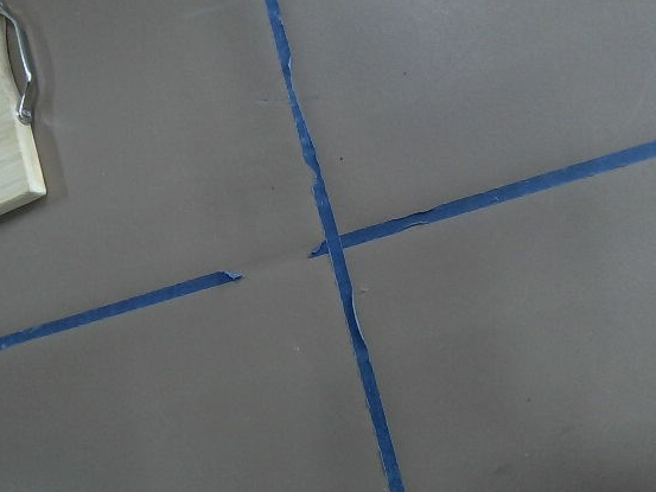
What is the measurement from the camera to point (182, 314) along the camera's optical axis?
0.416 m

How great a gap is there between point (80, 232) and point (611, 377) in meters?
0.400

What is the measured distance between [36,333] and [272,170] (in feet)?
0.784

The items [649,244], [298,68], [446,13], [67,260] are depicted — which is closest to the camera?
[649,244]

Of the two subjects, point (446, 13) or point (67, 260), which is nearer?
point (446, 13)

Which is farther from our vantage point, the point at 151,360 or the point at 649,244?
the point at 151,360

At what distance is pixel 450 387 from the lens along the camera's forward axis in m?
0.365

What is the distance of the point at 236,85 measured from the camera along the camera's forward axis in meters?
0.414

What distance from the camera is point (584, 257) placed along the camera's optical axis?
34.8 cm

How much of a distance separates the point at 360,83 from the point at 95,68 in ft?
0.729

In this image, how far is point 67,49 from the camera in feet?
1.492

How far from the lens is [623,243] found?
34.3cm

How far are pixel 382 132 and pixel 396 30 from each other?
0.073m

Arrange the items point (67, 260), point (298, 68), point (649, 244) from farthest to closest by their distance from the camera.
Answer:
point (67, 260) → point (298, 68) → point (649, 244)

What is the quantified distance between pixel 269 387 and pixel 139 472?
12.6 cm

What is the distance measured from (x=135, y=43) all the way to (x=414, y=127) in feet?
0.775

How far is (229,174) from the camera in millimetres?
412

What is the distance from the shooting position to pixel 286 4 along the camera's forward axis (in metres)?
0.408

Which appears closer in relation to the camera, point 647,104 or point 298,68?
point 647,104

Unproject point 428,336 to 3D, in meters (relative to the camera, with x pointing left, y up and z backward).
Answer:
(-0.068, -0.061, -0.370)

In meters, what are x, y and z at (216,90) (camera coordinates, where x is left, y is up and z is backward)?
(0.085, 0.119, -0.418)

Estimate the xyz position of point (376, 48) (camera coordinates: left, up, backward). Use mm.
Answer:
(-35, 141, -388)

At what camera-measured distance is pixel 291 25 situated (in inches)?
15.96
